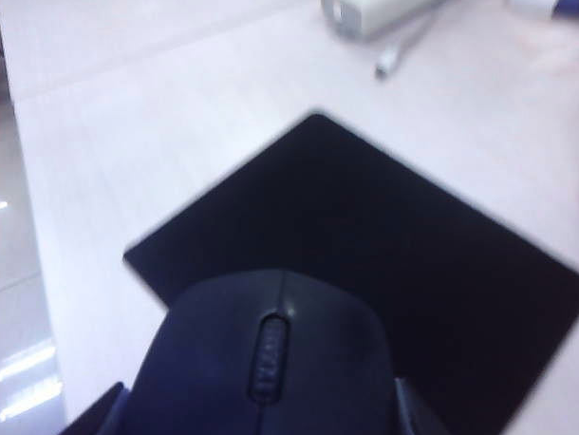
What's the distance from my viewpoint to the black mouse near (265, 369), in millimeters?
88
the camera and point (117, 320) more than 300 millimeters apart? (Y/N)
N
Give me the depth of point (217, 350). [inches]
4
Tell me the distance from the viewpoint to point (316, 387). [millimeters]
88
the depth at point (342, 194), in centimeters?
29
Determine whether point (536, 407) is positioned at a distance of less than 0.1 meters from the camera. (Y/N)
N
